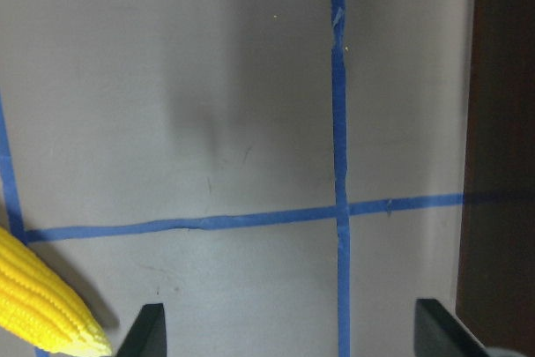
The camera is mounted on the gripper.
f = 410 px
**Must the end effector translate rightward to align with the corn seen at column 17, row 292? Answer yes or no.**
no

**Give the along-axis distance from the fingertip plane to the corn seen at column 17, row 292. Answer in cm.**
10.3 centimetres or so.

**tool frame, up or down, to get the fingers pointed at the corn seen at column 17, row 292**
Go down.

